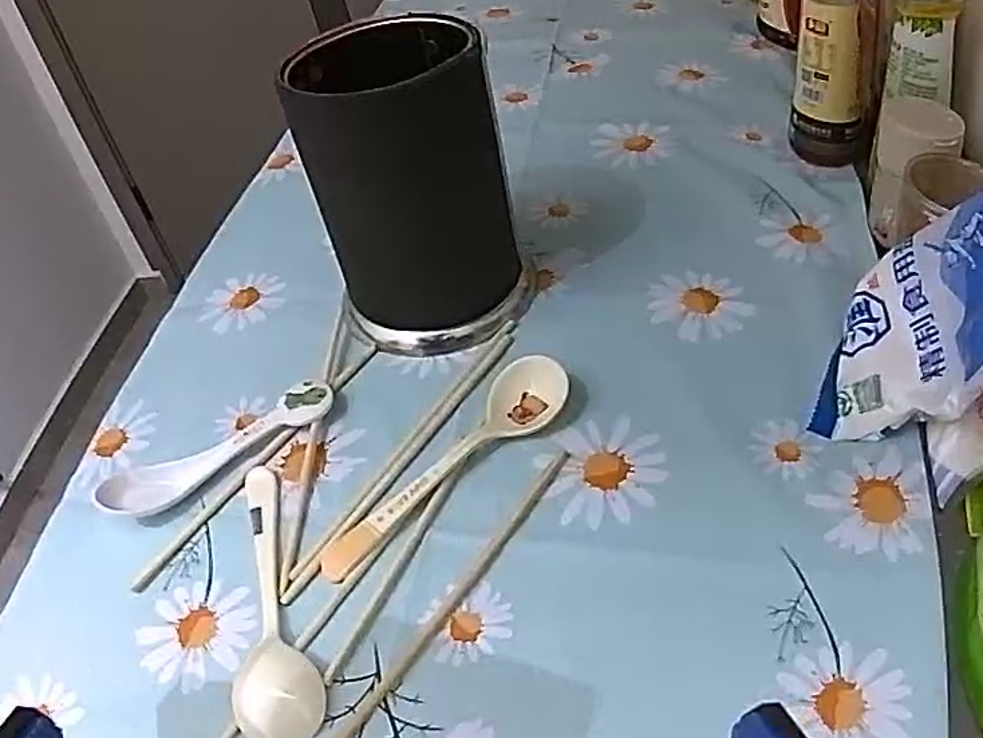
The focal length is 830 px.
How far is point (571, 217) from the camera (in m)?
0.51
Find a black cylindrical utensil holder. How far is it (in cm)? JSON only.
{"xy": [389, 105], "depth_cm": 34.9}
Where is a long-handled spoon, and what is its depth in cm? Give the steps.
Position in the image: (135, 492)
Opposite edges: (102, 510), (334, 399)
Span in pixels = sqrt((334 - 102)^2 + (510 - 399)^2) = 257 px
Actual span: about 14.0 cm
Distance from the camera = focal length * actual span / span in pixels = 830 * 14.0 / 257 = 45.2 cm
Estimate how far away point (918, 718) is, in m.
0.27
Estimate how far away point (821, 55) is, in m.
0.43
